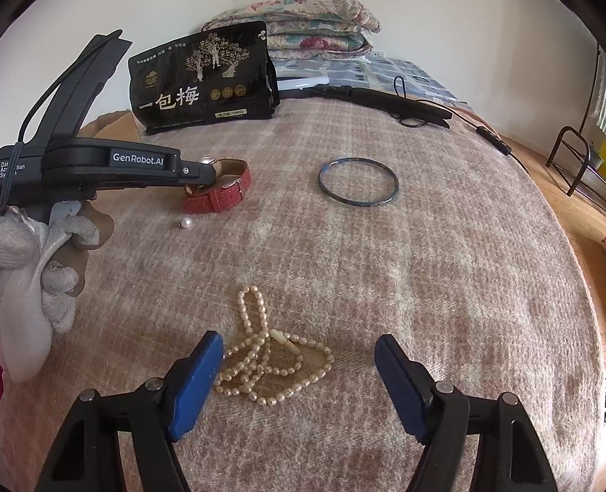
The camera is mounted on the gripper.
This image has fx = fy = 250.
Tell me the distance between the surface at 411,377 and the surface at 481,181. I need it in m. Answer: Roughly 0.247 metres
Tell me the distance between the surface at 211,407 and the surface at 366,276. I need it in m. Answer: Roughly 0.116 metres
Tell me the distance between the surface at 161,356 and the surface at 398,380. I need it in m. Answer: Roughly 0.124 metres
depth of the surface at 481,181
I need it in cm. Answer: Roughly 21.8 centimetres
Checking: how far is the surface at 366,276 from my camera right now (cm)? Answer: Roughly 14.9 centimetres
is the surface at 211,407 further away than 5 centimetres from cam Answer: Yep
